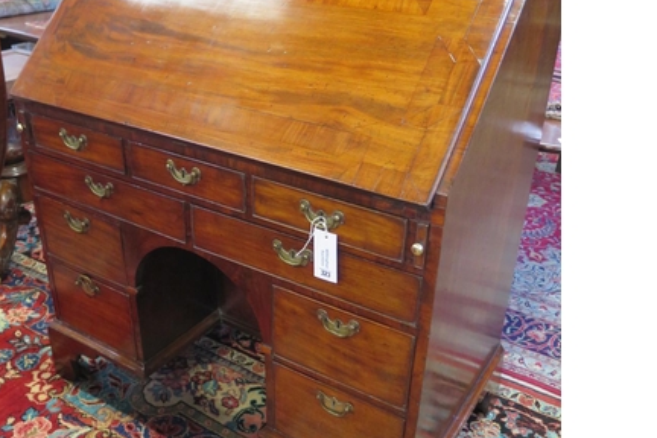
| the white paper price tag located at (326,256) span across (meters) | 0.04 |
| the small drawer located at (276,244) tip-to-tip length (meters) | 0.43 |
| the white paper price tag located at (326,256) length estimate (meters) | 0.09 |
